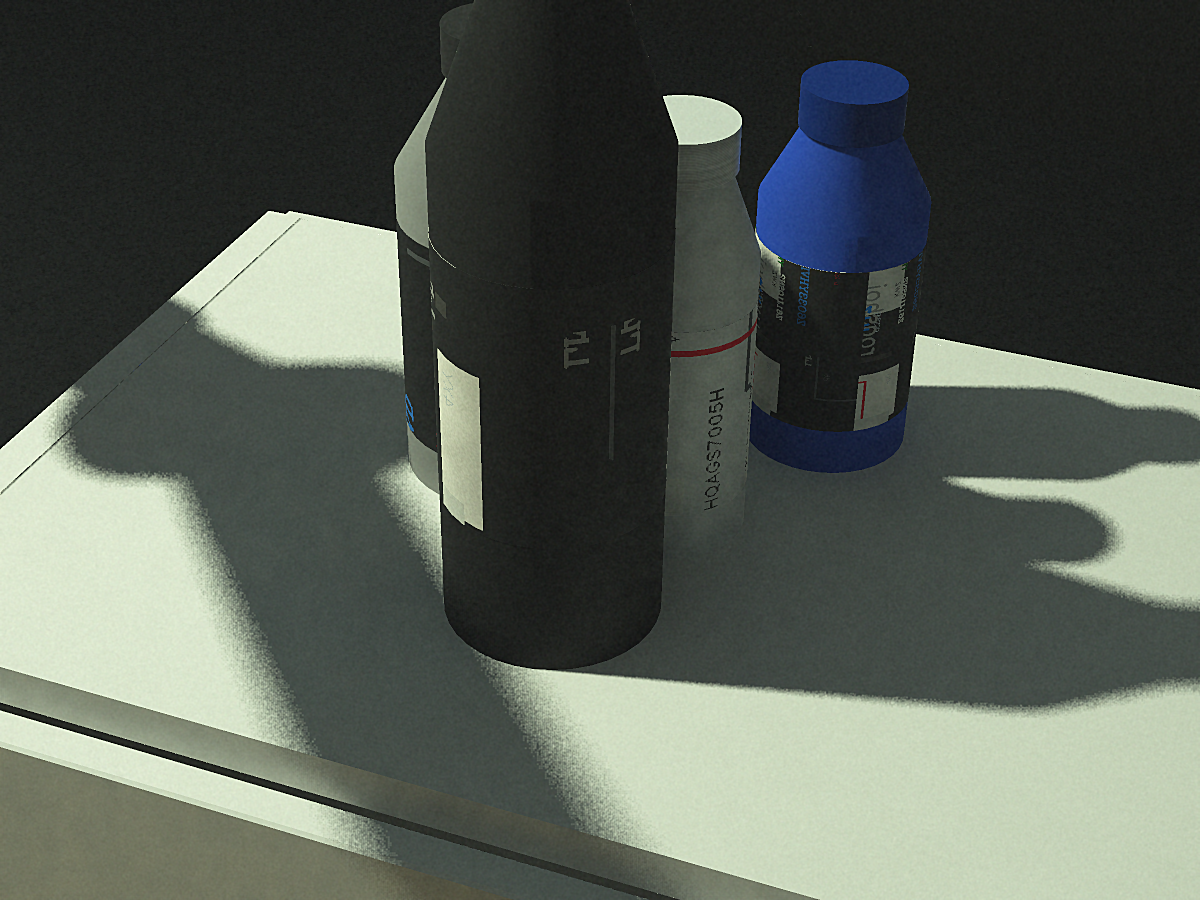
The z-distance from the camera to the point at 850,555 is 563 mm.
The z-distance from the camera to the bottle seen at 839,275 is 558 mm.
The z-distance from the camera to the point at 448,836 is 683 mm.
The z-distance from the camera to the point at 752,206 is 3146 mm.
